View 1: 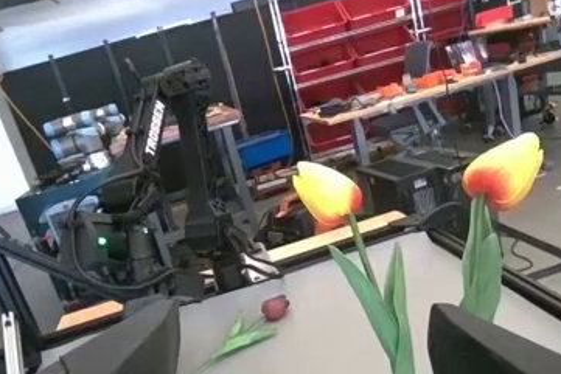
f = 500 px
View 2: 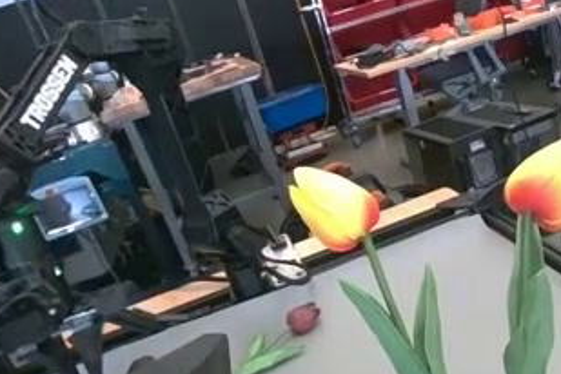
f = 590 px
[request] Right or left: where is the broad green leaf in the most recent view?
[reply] right
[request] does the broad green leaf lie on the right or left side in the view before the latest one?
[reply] right
